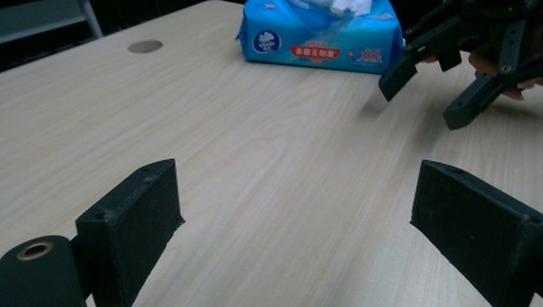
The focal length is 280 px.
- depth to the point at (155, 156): 24cm
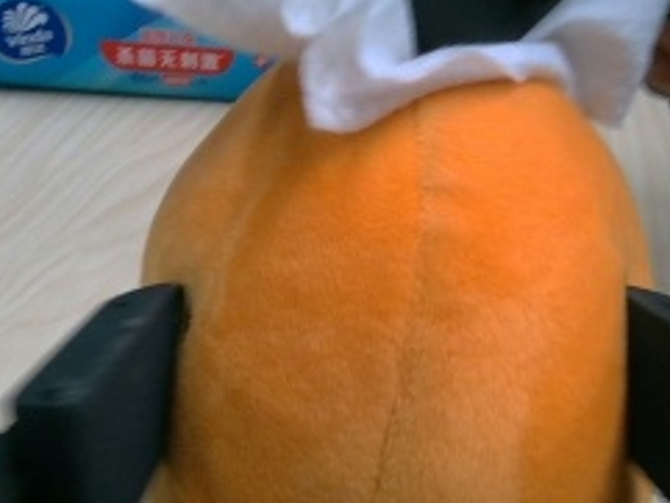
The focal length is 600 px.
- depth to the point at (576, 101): 11cm
